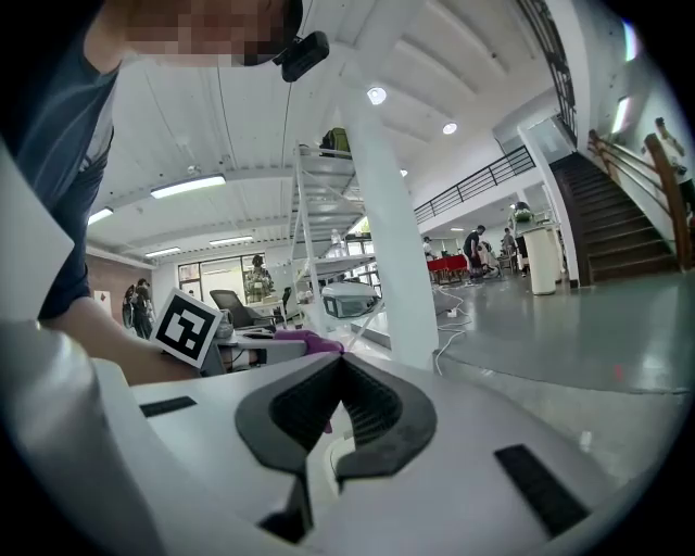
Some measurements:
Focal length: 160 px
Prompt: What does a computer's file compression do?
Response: It reduces the amount of storage space that files take up.

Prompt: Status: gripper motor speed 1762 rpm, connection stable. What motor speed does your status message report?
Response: 1762 rpm

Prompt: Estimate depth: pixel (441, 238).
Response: The depth is 718.1cm.

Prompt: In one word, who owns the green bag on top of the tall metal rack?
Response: Unknown; I can't tell who owns it from a photo.

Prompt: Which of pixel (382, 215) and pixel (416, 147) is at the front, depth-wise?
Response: The closer one is pixel (382, 215).

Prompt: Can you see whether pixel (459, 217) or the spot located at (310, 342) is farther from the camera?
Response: Looks like pixel (459, 217).

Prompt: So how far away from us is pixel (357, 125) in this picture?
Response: The depth is 100.5cm.

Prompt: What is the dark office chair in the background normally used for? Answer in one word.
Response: Sitting

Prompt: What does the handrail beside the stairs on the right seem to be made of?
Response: It seems to be made of brown wood.

